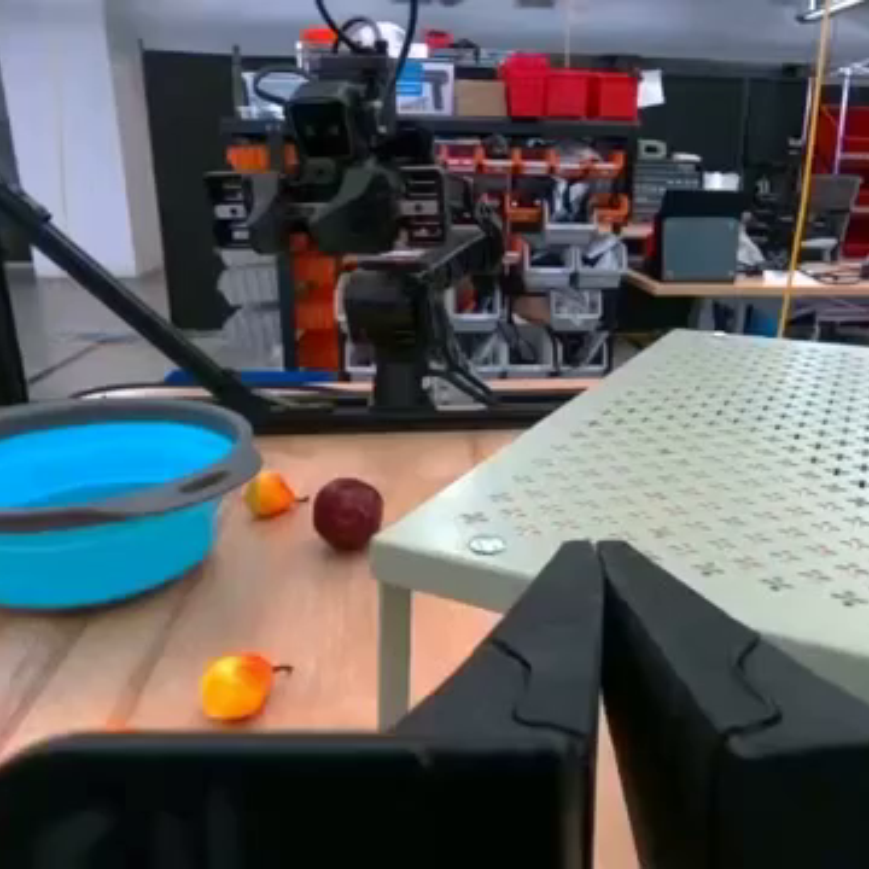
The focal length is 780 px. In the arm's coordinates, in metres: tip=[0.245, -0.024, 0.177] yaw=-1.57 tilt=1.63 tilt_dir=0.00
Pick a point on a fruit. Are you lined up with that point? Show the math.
Fruit: pixel (348, 503)
Where the gripper would land if it went straight down: (579, 790)
Gap right in the image ≈ -0.116 m
Gap up in the image ≈ 0.367 m
Image right, in the arm's axes = (cos(yaw), sin(yaw)) = (cos(-1.57), sin(-1.57)) = (0.001, -1.000)
Image up, in the arm's axes = (-sin(yaw), cos(yaw)) = (1.000, 0.001)
Move = gap right × image right + gap up × image up = -0.116 × (0.001, -1.000) + 0.367 × (1.000, 0.001) = (0.367, 0.116) m
Target = tip + move = (0.245, -0.024) + (0.367, 0.116) = (0.612, 0.092) m
Length of the move = √(0.367² + 0.116²) = 0.385 m
Lined up (within 0.02 m)? 0.385 ≥ 0.02, so no
